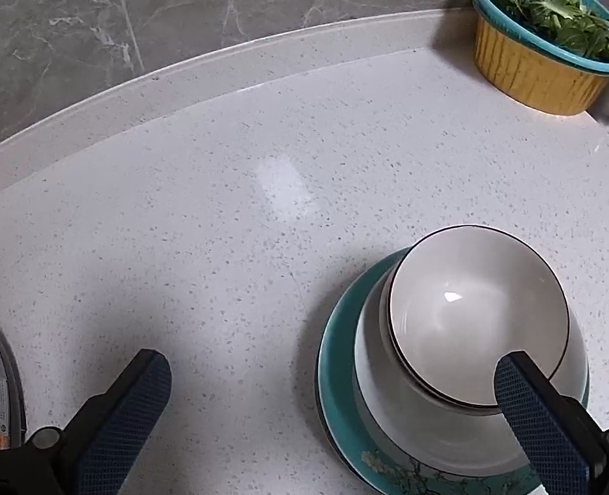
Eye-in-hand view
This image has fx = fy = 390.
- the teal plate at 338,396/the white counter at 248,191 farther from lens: The white counter.
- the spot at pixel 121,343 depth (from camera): 30.8 cm.
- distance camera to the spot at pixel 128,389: 8.7 cm.
